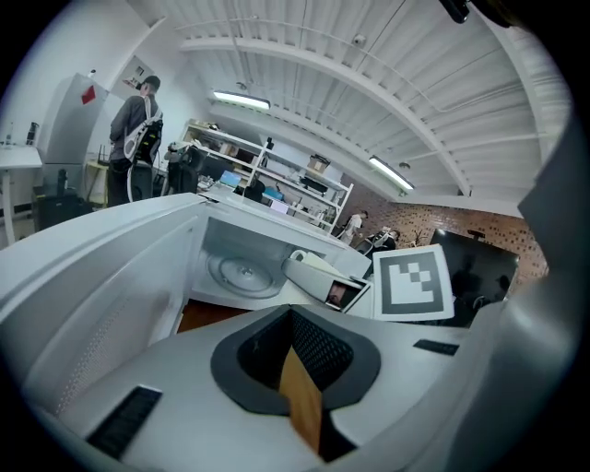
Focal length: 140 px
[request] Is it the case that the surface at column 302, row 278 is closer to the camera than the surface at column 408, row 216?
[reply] Yes
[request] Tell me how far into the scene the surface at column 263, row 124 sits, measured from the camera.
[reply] 2.82 meters
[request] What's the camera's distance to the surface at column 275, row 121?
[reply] 2.80 meters
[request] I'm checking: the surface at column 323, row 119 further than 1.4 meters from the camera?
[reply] Yes
